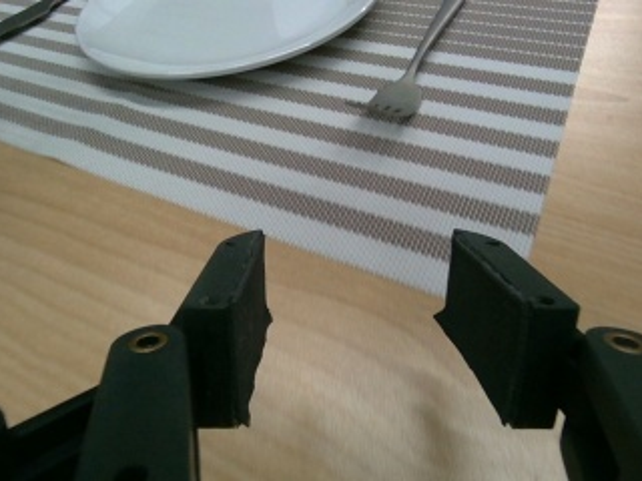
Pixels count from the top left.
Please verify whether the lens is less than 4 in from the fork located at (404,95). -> Nope
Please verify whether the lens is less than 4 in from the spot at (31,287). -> Nope
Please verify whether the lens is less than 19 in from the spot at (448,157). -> Yep
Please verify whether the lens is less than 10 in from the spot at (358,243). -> Yep
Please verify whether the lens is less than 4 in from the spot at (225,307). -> Yep
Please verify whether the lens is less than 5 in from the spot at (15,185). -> Nope
